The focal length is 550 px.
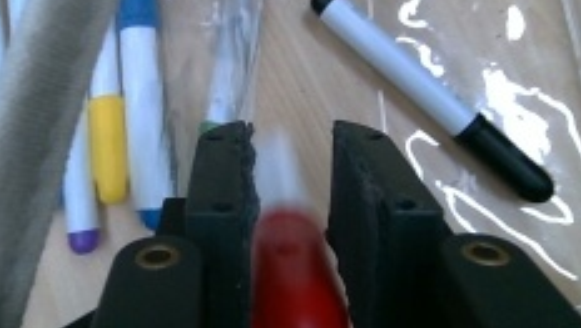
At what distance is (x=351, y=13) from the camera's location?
244 mm

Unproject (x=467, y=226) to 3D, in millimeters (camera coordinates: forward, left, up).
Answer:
(255, -79, -28)

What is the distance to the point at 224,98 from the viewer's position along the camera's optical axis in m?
0.24

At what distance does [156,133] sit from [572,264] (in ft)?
0.63

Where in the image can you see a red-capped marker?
(296, 311)

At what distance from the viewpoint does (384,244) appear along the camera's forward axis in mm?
75

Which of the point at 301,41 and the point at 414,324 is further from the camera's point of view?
the point at 301,41

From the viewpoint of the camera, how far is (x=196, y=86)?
24.9cm

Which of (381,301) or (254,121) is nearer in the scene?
(381,301)

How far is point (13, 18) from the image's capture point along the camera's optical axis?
23.4cm

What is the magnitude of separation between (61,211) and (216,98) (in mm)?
86

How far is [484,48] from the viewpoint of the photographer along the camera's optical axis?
0.26 meters

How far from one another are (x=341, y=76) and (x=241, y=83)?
1.85 inches

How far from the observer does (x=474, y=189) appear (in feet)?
0.84

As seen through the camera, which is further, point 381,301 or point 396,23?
point 396,23

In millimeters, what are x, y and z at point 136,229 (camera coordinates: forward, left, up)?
(241, 69, -29)

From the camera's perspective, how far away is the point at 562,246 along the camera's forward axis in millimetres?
257

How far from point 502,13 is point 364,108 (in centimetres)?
8.3
